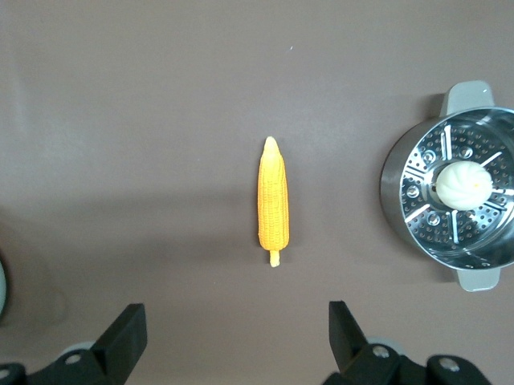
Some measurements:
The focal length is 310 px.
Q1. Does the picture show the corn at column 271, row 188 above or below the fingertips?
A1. above

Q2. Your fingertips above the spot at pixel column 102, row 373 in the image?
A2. yes

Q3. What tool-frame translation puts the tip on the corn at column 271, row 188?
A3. right 3.3 cm, up 3.1 cm and forward 31.7 cm

